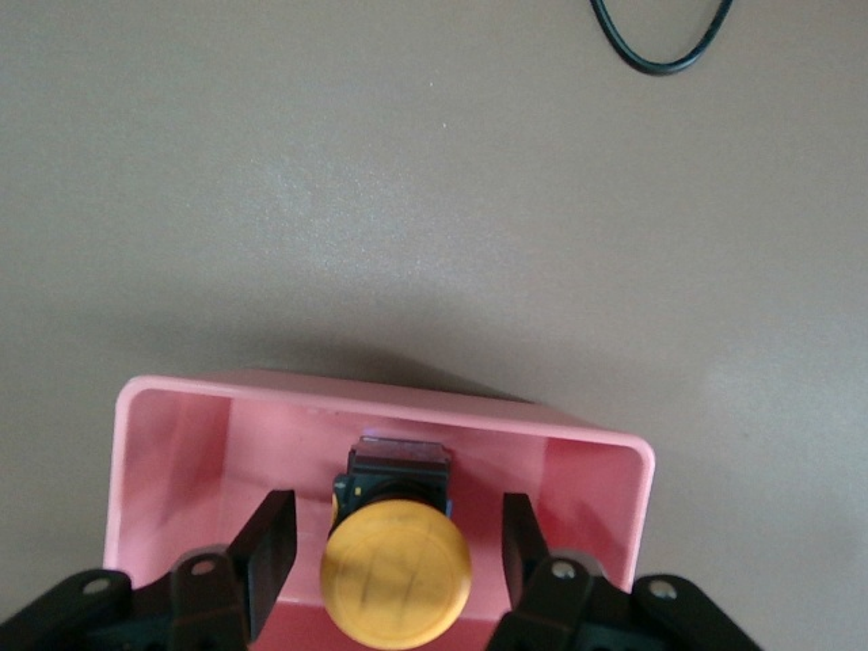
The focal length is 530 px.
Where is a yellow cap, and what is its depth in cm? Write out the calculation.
Pixel: (396, 559)
Opposite edges: (320, 575), (469, 575)
Size in the image = 469 - 320 = 149 px
True size ≈ 3.8 cm
Depth = focal length * true size / size in the image = 530 * 3.8 / 149 = 13.5 cm
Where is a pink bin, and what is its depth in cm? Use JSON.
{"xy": [204, 444], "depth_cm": 18.1}
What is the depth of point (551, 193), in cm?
20.6
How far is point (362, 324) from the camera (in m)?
0.20
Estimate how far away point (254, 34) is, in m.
0.19
